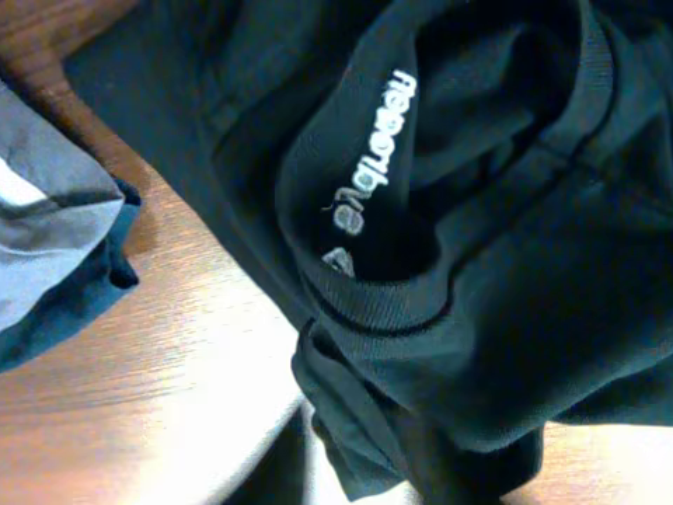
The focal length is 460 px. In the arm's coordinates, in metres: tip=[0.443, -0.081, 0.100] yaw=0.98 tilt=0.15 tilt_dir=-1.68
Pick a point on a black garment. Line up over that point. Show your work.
Black garment: pixel (578, 257)
Spot straight below the gripper: (374, 342)
Offset right in the image ≈ 0.060 m
Offset up in the image ≈ 0.004 m
Image right, in the arm's axes = (cos(yaw), sin(yaw)) = (cos(0.98), sin(0.98)) = (0.557, 0.830)
Image up, in the arm's axes = (-sin(yaw), cos(yaw)) = (-0.830, 0.557)
Move = offset right · image right + offset up · image up = 0.060 · (0.557, 0.830) + 0.004 · (-0.830, 0.557) = (0.030, 0.052) m
Goal = tip + move = (0.443, -0.081) + (0.030, 0.052) = (0.473, -0.029) m
Length of the move = √(0.030² + 0.052²) = 0.060 m
Already lined up (within 0.02 m)? 0.060 ≥ 0.02, so no
